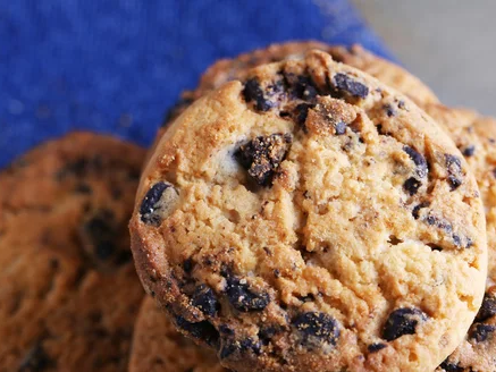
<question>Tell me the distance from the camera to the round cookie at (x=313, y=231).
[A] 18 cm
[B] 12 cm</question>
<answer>A</answer>
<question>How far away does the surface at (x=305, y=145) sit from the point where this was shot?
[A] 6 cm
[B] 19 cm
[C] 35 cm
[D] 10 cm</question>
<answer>B</answer>
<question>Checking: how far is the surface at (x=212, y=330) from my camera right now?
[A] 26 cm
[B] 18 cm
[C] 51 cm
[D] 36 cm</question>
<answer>B</answer>
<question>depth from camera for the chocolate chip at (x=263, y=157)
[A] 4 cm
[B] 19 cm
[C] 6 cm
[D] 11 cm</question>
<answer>B</answer>
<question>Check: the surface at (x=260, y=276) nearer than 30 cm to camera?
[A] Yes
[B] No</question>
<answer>A</answer>
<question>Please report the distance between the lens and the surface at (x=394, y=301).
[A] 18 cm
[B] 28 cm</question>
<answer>A</answer>
